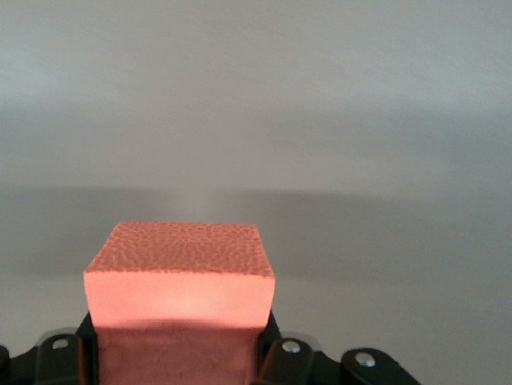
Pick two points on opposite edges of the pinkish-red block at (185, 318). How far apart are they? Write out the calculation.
Real size ≈ 5.4 cm
Endpoints: (92, 318), (267, 318)
Size in pixels = 267 − 92 = 175 px
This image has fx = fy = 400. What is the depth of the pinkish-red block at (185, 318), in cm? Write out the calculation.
Distance from the camera = focal length × real size / size in pixels = 400 × 5.4 / 175 = 12.3 cm
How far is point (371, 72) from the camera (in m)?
0.27
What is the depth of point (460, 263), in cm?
29.3
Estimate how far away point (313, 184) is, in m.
0.29
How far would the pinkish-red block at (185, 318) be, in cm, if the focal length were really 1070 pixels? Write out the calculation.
Distance from the camera = focal length × real size / size in pixels = 1070 × 5.4 / 175 = 33.0 cm
